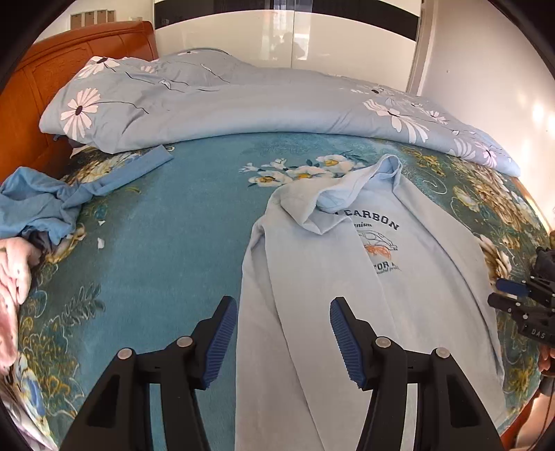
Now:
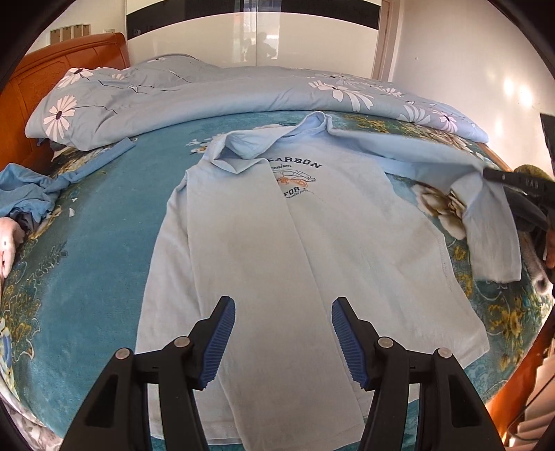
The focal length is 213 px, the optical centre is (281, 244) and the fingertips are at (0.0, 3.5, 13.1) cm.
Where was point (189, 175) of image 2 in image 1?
[267, 232]
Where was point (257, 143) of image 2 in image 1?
[343, 198]
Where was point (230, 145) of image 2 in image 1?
[317, 202]
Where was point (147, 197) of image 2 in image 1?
[203, 246]
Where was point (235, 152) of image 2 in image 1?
[318, 206]
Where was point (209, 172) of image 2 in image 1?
[288, 229]
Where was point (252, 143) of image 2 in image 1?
[338, 198]
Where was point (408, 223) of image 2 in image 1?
[472, 307]
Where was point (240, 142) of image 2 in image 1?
[327, 196]
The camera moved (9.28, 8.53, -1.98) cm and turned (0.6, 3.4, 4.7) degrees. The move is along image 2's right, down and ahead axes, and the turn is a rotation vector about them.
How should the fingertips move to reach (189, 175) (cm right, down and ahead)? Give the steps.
Match in image 1: (267, 232)
Lens distortion: too large to triangulate
Depth by eye ~ 26.6 cm
Right of the camera ~ -12.7 cm
Down from the camera ~ -9.6 cm
From the fingertips = (right, down, depth) - fingertips = (-12.7, -9.6, 26.6) - (0.0, 3.5, 13.1) = (-12.7, -13.1, 13.5) cm
Between the fingers? no
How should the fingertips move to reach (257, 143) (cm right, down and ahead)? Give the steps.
Match in image 1: (343, 198)
Lens distortion: small
Without the rotation = (343, 198) rotated by (-0.6, -3.4, -4.7) degrees = (326, 197)
Shift in x = 326 - 257 = 69 px
Pixels from centre = 326 - 281 = 45 px
Depth = (focal length * move right - pixels from centre * move ahead) / shift = (213 * 9.28 - 45 * (-1.98)) / 69 = (1976.64 - (-89.1)) / 69 = 2065.74 / 69 = 29.9 cm
Right of the camera ~ -3.6 cm
Down from the camera ~ -15.5 cm
From the fingertips = (right, down, depth) - fingertips = (-3.6, -15.5, 29.9) - (0.0, 3.5, 13.1) = (-3.6, -19.0, 16.8) cm
Between the fingers? no
